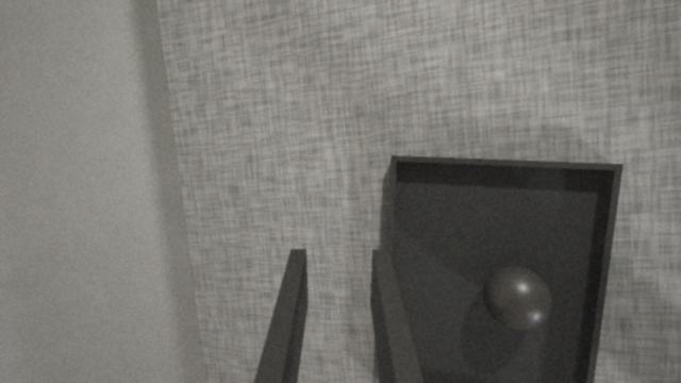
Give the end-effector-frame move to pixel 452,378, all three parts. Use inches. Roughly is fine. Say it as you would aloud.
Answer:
Four inches right; six inches down; four inches forward
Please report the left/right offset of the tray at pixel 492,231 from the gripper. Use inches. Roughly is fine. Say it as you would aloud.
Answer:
Five inches right
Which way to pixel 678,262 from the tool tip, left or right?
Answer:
Right
